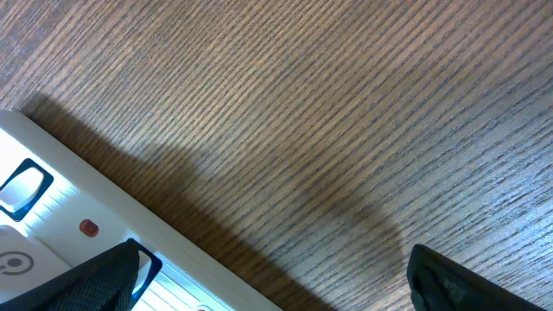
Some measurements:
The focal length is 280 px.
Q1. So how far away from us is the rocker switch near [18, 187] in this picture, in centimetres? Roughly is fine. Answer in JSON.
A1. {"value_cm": 10}

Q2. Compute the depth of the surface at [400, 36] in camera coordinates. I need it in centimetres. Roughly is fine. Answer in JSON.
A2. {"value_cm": 10}

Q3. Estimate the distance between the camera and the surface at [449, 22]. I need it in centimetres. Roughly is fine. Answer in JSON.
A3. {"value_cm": 9}

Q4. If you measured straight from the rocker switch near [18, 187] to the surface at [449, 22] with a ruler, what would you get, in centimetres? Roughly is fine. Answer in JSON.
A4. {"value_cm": 17}

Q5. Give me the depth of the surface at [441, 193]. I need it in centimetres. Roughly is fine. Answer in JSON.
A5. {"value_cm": 10}

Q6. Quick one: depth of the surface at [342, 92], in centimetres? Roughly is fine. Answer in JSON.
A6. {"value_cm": 10}

